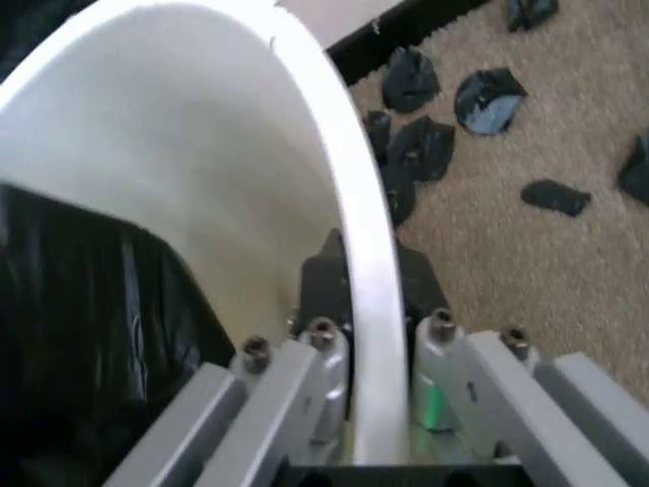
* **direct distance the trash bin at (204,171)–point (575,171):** 33.6 centimeters
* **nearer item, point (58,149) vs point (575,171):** Point (58,149)
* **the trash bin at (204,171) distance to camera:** 19.1 centimeters
